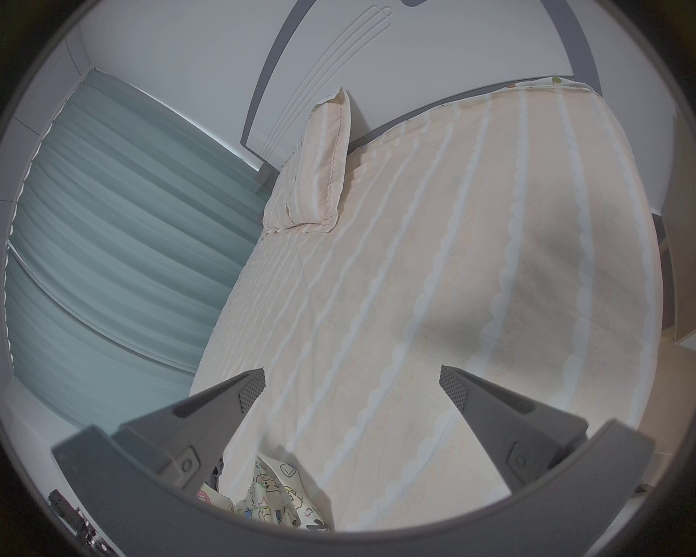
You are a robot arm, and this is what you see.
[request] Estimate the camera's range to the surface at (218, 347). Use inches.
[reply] 30.4 inches
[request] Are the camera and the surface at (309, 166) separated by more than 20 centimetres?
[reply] yep
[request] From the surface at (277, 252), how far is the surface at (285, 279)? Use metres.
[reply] 0.206 metres
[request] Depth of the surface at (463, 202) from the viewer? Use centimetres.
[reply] 21.6 centimetres
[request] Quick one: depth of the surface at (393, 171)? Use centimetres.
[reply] 36.6 centimetres
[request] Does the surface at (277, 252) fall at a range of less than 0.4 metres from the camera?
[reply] nope
